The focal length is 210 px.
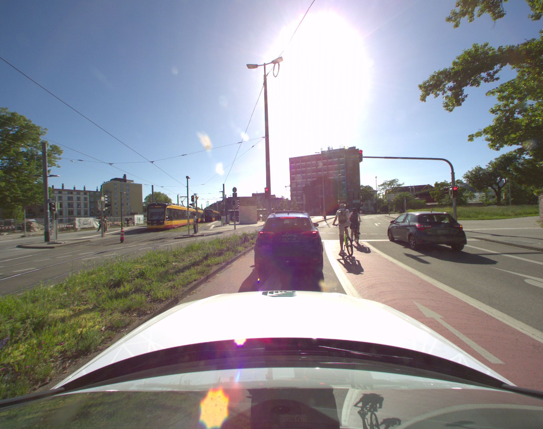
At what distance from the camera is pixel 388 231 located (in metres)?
10.9

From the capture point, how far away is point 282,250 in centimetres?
525

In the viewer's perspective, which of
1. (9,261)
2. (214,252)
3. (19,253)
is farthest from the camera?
(19,253)

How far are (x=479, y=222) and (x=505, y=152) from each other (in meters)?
8.92

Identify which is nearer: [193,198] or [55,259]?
[55,259]

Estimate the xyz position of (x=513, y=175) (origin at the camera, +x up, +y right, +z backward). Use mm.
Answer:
(2402, 15185, -12615)

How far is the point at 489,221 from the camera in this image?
18.2 m

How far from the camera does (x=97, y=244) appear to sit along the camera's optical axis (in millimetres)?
13730

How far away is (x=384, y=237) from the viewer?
37.9ft

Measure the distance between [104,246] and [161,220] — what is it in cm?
1235

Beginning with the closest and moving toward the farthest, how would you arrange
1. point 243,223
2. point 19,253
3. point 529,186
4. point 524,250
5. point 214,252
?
point 214,252 → point 524,250 → point 19,253 → point 529,186 → point 243,223

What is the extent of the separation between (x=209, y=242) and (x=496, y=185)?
58387mm

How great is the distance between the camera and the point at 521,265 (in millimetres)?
5484

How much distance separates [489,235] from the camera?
11.1 meters

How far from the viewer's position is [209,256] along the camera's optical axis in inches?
260

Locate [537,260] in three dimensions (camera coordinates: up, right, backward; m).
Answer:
(-1.35, 7.87, -5.95)

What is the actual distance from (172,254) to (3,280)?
163 inches

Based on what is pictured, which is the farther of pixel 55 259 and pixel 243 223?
pixel 243 223

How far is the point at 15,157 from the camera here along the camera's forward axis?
110ft

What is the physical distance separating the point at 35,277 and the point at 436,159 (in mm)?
21435

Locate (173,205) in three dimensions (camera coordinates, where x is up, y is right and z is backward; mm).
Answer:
(1221, -13162, -28036)

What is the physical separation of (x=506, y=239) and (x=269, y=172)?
42.2ft

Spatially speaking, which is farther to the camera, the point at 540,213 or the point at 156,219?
the point at 156,219
